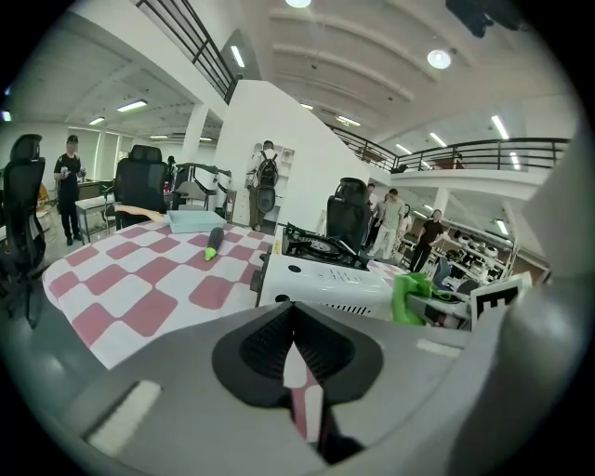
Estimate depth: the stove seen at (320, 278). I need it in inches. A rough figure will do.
9 inches
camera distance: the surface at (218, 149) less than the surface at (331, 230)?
nope
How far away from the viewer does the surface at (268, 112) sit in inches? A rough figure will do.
103 inches
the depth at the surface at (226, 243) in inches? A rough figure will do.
16 inches
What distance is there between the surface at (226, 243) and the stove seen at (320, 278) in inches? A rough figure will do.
13 inches
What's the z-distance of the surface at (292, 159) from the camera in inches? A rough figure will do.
115 inches
